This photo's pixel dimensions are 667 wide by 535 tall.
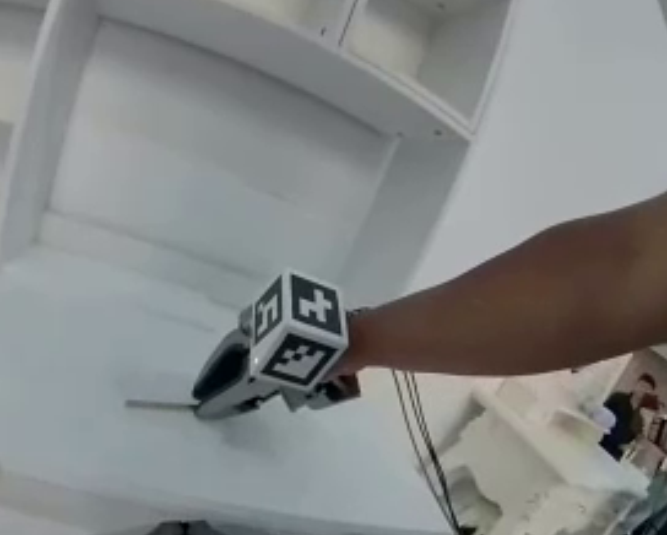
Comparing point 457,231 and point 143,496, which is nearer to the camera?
point 143,496

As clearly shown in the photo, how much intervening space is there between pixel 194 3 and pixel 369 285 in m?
0.616

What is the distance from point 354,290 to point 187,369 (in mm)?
480

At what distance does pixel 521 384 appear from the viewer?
52.08 inches

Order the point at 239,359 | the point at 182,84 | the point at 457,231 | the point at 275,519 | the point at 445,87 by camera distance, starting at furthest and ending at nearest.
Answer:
the point at 457,231 → the point at 445,87 → the point at 182,84 → the point at 239,359 → the point at 275,519

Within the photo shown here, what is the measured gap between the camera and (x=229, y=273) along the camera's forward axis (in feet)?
2.718

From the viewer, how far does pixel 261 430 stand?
427 mm

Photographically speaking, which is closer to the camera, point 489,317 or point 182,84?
point 489,317

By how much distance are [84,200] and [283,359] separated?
635 millimetres

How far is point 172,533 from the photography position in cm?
7.7

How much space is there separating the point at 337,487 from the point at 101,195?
70.7 centimetres

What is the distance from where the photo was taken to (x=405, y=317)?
0.347 metres

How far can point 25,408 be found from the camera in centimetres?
23.9

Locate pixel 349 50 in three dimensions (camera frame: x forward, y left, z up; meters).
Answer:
(0.586, -0.043, 0.337)

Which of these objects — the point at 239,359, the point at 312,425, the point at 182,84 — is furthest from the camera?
the point at 182,84

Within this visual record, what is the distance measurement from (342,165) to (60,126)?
0.605 meters

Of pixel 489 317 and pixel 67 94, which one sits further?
pixel 67 94

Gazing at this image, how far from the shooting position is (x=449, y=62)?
80.6 cm

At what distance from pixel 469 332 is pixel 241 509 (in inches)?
9.87

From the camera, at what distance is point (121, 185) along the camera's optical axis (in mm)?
699

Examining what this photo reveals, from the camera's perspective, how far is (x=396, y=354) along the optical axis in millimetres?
348

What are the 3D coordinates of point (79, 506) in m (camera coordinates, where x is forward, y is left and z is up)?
(0.289, 0.265, -0.268)

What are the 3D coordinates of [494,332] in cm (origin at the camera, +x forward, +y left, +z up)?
(29.8, -12.5, -4.6)
